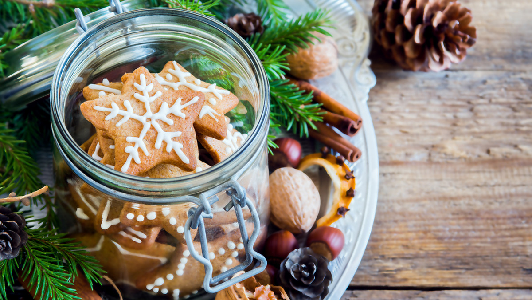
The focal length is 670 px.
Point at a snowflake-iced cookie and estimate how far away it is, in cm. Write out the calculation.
Location: (148, 124)
Opposite edges: (83, 103), (194, 141)
Span in pixels = √((194 - 83)² + (141 - 103)²) = 117 px
Real span ≈ 5.7 cm
Distance = focal length × real span / span in pixels = 670 × 5.7 / 117 = 32.6 cm
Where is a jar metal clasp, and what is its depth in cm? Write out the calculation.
Location: (246, 240)
Opposite edges: (221, 185), (227, 287)
Span in pixels = √((227 - 221)² + (287 - 185)²) = 102 px
Real span ≈ 4.9 cm
Distance = focal length × real span / span in pixels = 670 × 4.9 / 102 = 32.2 cm
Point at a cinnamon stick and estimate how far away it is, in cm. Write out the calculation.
Location: (327, 101)
Opposite edges: (288, 77), (361, 124)
Span in pixels = √((361 - 288)² + (124 - 77)²) = 87 px
Real span ≈ 5.6 cm
Distance = focal length × real span / span in pixels = 670 × 5.6 / 87 = 43.1 cm
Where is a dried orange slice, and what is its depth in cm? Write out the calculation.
Location: (338, 183)
Opposite edges: (326, 154), (342, 216)
Span in pixels = √((342 - 326)² + (216 - 154)²) = 64 px
Real span ≈ 3.9 cm
Distance = focal length × real span / span in pixels = 670 × 3.9 / 64 = 40.8 cm
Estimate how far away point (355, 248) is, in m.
0.399
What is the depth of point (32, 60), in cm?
37.7
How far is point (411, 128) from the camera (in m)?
0.470
